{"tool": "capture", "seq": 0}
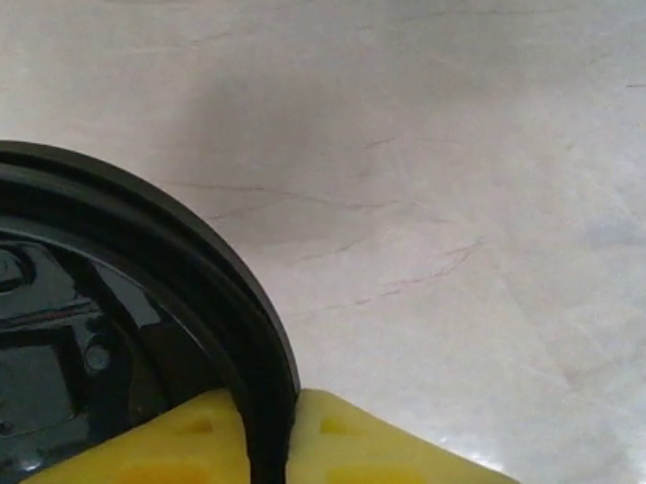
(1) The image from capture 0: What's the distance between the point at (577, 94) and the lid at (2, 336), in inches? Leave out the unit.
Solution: 4.6
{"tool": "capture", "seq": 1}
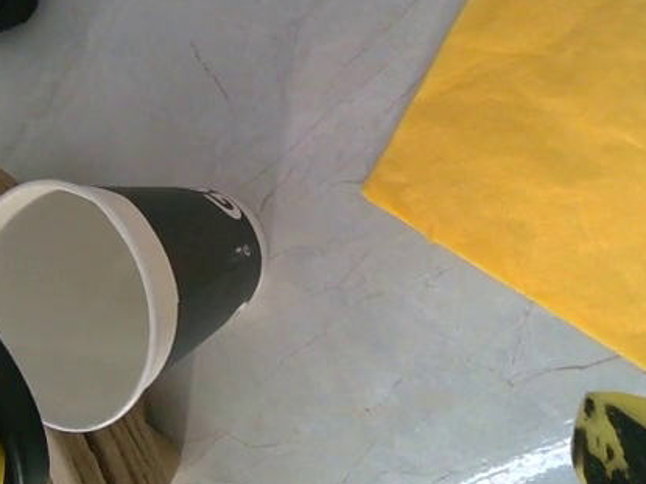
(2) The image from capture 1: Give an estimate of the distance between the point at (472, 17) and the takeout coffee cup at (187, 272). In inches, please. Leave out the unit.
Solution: 5.9
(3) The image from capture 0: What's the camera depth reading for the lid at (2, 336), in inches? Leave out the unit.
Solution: 3.8
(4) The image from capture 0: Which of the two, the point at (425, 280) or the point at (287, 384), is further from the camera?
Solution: point at (425, 280)
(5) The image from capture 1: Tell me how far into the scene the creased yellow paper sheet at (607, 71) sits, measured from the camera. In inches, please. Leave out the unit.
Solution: 9.0
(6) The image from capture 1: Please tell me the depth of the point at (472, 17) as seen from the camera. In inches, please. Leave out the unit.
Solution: 9.5
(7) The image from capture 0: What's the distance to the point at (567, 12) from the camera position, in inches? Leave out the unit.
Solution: 4.8
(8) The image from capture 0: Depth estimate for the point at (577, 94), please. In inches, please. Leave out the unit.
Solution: 5.0
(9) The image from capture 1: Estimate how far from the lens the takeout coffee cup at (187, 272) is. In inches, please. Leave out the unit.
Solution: 8.4
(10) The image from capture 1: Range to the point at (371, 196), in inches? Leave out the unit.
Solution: 10.6
